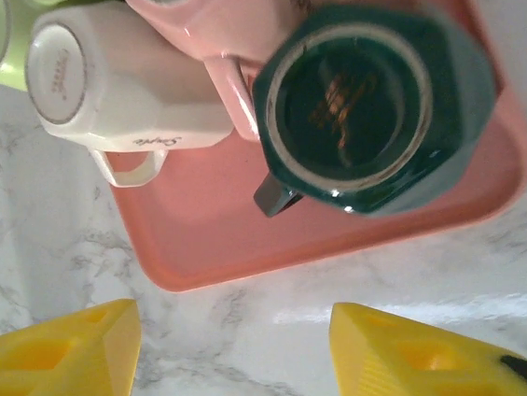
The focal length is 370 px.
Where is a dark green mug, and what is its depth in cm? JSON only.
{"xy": [368, 105], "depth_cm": 10.2}
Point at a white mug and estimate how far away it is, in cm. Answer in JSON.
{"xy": [112, 91], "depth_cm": 16.1}
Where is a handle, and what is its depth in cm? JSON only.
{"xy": [273, 198], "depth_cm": 17.3}
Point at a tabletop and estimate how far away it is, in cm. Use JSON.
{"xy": [19, 212], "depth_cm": 40.8}
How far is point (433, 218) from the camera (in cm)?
19.6
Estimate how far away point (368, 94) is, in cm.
10.1
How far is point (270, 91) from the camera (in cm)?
11.4
